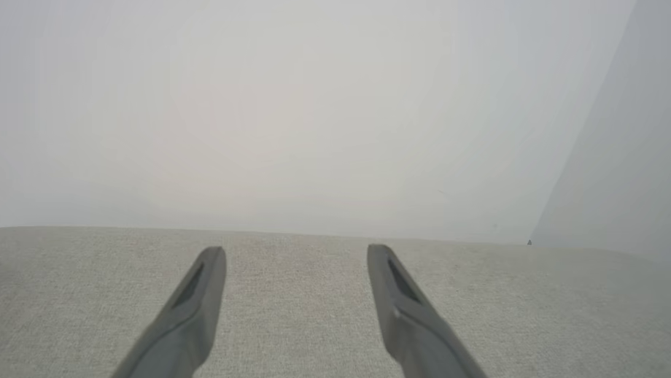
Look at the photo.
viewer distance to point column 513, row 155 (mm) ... 707
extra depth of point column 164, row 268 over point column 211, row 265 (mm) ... 258
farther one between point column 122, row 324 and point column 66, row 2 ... point column 66, row 2
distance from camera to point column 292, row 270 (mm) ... 364
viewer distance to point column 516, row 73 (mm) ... 635
